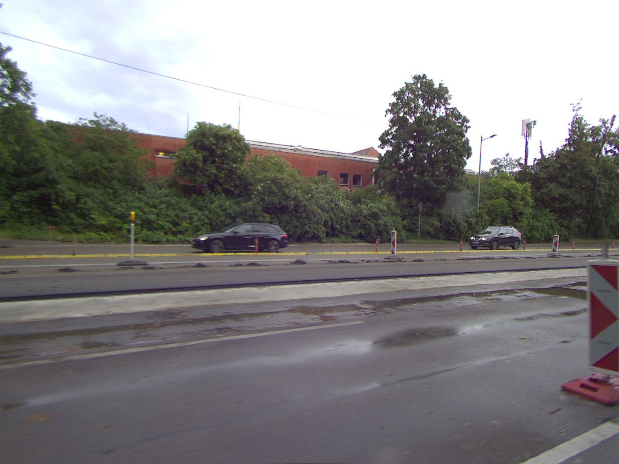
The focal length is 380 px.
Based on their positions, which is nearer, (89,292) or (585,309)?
(585,309)

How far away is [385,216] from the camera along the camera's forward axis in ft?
98.7

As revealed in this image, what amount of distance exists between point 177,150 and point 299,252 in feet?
61.6

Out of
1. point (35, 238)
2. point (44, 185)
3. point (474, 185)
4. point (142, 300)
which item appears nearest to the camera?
point (142, 300)

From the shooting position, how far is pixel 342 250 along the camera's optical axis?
783 inches

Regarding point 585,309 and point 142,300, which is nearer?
point 585,309

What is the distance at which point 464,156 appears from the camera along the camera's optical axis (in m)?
34.5

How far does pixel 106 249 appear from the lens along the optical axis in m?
16.8

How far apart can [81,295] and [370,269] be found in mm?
7810

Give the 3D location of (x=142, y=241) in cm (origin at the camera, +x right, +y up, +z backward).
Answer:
(-945, -53, -2169)

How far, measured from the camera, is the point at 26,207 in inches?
791

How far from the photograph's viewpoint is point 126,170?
24910 millimetres

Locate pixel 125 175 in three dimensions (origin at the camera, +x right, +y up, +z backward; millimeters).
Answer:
(-12008, 3555, -25064)

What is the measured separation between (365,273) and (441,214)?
24506mm

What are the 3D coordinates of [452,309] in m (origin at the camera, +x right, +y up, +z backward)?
(2.67, -1.39, -7.08)

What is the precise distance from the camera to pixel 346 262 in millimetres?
13809

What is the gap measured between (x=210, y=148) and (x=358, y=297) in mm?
22576

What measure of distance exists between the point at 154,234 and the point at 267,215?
7.19 metres

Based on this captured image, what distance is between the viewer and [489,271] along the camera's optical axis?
44.5ft

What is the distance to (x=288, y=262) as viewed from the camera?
522 inches

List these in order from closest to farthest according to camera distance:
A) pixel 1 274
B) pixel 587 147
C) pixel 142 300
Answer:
pixel 142 300
pixel 1 274
pixel 587 147

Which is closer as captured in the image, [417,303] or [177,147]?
[417,303]

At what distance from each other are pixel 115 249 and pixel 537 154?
44968 millimetres
